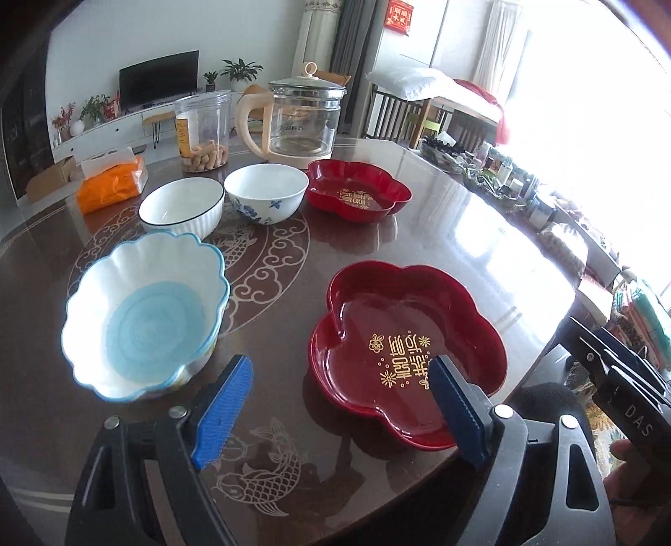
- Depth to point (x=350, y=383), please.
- 20.1 cm
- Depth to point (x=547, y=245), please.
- 62.5 cm
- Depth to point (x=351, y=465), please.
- 16.6 cm
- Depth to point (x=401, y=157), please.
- 65.2 cm
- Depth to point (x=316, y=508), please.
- 13.8 cm
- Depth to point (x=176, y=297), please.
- 22.2 cm
